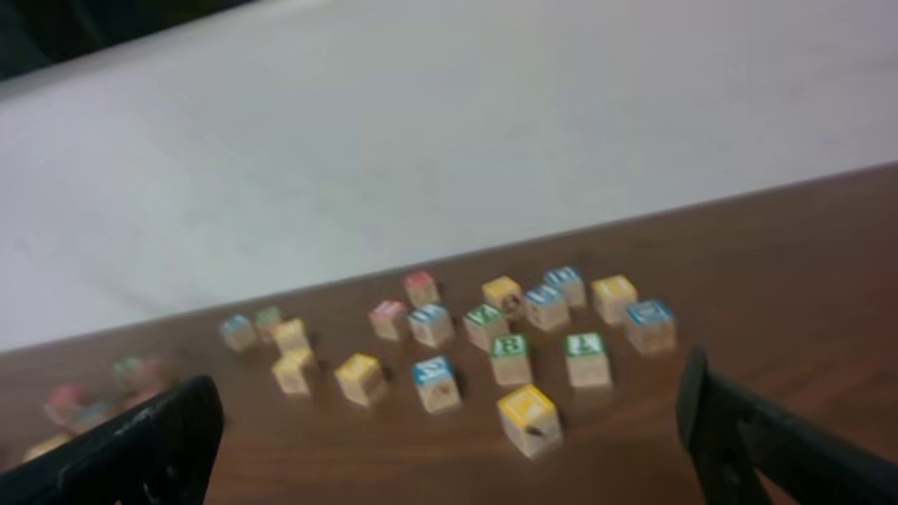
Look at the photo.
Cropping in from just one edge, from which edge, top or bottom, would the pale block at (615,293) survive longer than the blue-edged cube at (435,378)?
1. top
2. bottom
2
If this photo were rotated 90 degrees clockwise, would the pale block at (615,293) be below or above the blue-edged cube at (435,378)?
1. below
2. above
1
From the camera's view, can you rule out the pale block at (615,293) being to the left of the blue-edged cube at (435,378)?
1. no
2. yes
2
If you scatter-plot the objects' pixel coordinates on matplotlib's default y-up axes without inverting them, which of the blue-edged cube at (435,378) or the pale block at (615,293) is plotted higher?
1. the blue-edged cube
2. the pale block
1
